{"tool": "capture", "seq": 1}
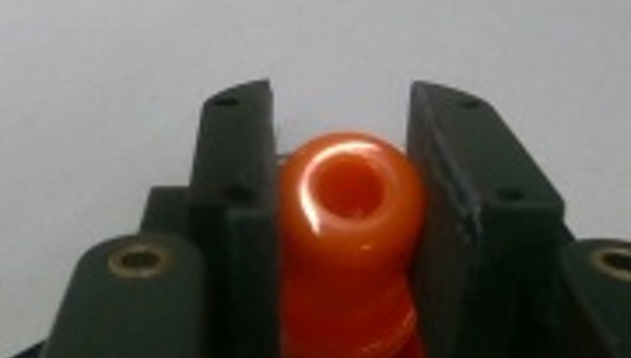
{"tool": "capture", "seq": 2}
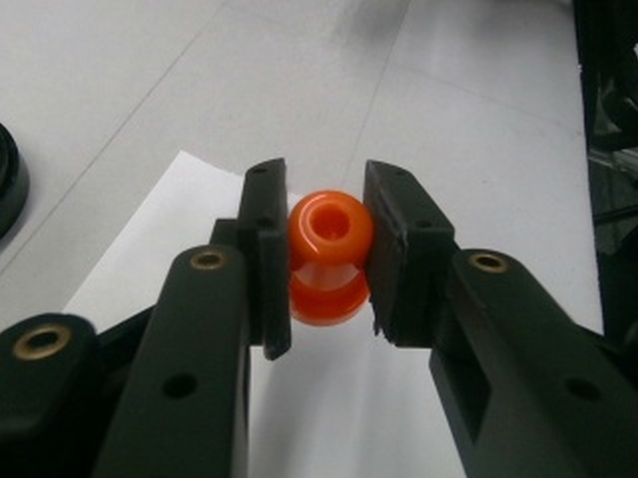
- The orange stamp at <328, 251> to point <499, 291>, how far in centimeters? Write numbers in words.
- four centimetres
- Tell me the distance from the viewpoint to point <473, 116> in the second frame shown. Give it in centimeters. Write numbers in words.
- twenty-two centimetres
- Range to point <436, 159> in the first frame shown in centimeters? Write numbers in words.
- nine centimetres
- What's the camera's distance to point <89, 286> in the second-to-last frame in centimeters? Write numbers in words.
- seven centimetres
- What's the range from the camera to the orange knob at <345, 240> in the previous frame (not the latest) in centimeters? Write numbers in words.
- nine centimetres
